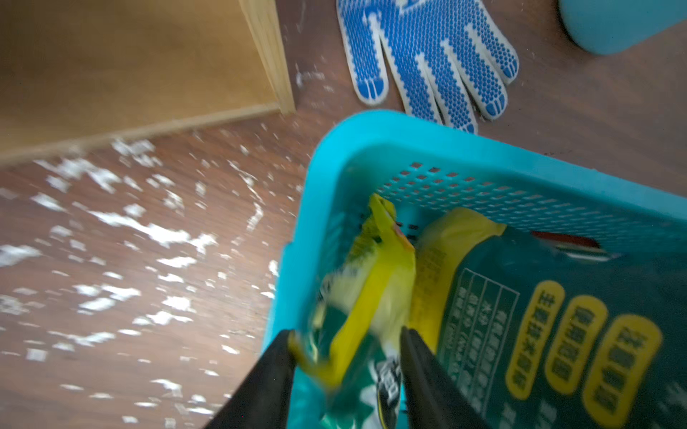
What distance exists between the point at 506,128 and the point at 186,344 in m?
0.334

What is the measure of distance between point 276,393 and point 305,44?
8.56 inches

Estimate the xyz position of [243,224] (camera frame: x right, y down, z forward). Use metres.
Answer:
(-0.082, 0.011, 0.197)

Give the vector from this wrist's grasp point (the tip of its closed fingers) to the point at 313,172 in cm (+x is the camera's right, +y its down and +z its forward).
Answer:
(-1.3, -6.6, 0.6)

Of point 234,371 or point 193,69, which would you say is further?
point 234,371

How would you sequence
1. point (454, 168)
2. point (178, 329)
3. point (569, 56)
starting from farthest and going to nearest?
point (569, 56) > point (178, 329) > point (454, 168)

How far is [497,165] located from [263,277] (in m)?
0.181

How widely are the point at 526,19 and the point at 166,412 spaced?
0.453 m

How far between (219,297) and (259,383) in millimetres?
148

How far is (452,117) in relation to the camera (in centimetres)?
21.6

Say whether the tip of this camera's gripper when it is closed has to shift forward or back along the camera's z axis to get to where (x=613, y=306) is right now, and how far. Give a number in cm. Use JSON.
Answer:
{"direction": "back", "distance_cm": 2.1}

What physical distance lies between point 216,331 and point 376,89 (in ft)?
0.765

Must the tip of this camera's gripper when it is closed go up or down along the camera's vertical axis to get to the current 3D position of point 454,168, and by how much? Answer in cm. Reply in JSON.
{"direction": "up", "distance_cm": 7.0}

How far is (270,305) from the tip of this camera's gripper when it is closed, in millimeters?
129

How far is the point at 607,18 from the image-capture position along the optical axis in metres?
0.204

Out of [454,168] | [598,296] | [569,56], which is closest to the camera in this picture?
[598,296]

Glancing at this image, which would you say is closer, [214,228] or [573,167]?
[573,167]

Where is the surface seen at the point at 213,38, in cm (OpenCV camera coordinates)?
(-9.4, -11.6, 17.3)

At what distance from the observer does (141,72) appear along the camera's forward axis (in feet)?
0.547

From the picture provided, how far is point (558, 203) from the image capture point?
14.2 centimetres

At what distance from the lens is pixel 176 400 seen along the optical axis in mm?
198

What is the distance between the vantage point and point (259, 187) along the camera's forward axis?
0.649 ft

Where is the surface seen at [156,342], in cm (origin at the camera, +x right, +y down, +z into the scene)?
(-15.0, 9.9, 19.3)

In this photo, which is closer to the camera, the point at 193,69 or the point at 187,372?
the point at 193,69

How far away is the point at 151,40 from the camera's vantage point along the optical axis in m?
0.166

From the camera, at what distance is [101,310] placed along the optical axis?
0.185 metres

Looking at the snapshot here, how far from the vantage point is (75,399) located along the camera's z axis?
18.7 centimetres
